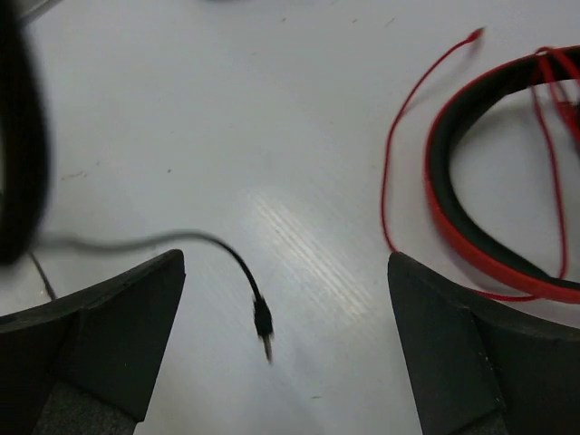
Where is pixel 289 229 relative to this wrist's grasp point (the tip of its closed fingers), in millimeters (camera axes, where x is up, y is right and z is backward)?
(8, 0, -119)

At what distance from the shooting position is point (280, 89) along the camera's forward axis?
32.5cm

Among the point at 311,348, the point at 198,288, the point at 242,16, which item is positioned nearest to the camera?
the point at 311,348

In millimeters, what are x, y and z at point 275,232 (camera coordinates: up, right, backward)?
(-13, -17, -269)

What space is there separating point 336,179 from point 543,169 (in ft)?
0.482

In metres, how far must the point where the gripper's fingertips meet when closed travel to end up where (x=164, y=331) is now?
0.053

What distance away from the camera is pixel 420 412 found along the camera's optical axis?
0.111m

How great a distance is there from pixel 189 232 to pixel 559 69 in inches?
11.13

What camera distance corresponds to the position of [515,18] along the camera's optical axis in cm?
30.7

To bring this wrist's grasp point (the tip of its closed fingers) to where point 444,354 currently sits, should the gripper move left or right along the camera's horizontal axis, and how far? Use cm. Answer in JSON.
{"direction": "right", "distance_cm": 4.4}

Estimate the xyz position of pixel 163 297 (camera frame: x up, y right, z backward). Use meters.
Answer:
(-0.030, -0.048, -0.127)

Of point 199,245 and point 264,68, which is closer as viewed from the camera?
point 199,245

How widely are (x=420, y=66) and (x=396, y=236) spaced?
15.8cm

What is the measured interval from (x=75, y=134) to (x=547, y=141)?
1.370 ft

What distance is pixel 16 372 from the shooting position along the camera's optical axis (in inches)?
2.45

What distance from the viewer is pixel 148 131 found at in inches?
13.20

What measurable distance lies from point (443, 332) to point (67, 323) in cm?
9.0

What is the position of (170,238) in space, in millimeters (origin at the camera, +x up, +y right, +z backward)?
(-19, -102, -284)

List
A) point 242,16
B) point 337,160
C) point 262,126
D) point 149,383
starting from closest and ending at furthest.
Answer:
1. point 149,383
2. point 337,160
3. point 262,126
4. point 242,16

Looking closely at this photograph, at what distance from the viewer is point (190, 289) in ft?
0.866

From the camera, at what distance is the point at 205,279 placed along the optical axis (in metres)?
0.265

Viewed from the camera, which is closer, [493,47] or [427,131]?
[427,131]

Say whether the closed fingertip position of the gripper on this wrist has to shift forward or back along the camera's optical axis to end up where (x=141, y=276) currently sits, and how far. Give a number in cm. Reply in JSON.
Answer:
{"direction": "back", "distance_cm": 3.8}

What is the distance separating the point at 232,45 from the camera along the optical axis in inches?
14.20

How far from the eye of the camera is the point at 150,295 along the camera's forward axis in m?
0.117

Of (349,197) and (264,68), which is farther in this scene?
(264,68)

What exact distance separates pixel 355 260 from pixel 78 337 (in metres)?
0.192
